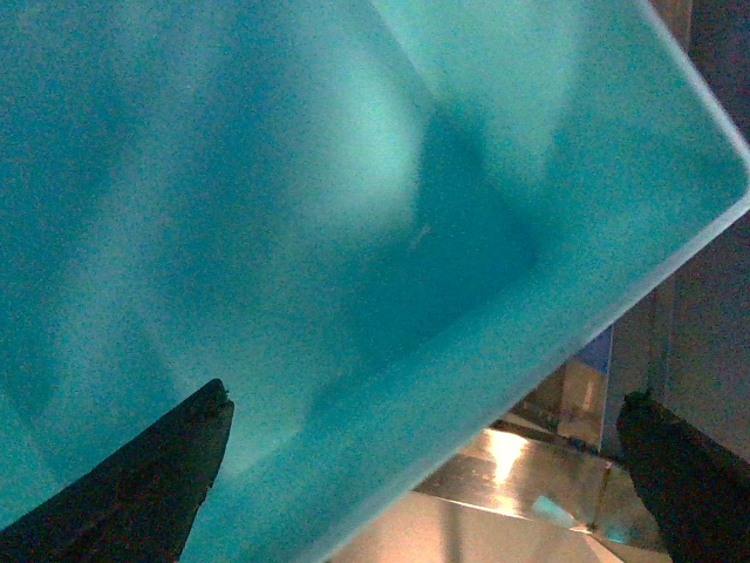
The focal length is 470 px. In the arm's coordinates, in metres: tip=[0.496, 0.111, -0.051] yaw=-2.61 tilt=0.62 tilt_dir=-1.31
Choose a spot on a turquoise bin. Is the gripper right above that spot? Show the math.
Turquoise bin: at (363, 211)
Going straight down, the gripper lands at: (362, 361)
Gap right in the image ~ -0.001 m
Gap up in the image ~ 0.064 m
Image right, in the arm's axes = (cos(yaw), sin(yaw)) = (cos(-2.61), sin(-2.61)) = (-0.862, -0.507)
Image up, in the arm's axes = (-sin(yaw), cos(yaw)) = (0.507, -0.862)
Move = gap right * image right + gap up * image up = -0.001 * (-0.862, -0.507) + 0.064 * (0.507, -0.862) = (0.033, -0.055) m
Target = tip + move = (0.496, 0.111) + (0.033, -0.055) = (0.529, 0.056) m
Length of the move = sqrt(0.033**2 + (-0.055)**2) = 0.064 m
Lined up (within 0.02 m)? 0.064 >= 0.02, so no
